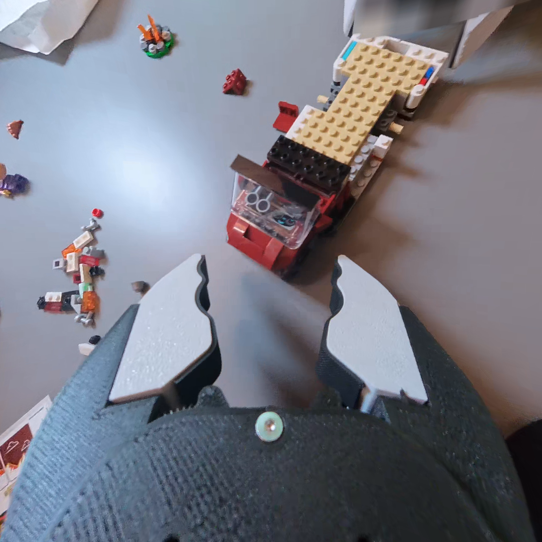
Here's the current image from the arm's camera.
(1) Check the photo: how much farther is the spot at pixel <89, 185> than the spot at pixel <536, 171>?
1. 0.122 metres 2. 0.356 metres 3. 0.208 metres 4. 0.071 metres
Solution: 4. 0.071 metres
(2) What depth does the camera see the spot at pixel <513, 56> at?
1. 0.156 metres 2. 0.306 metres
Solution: 1. 0.156 metres
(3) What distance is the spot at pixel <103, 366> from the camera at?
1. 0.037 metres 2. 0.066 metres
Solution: 2. 0.066 metres
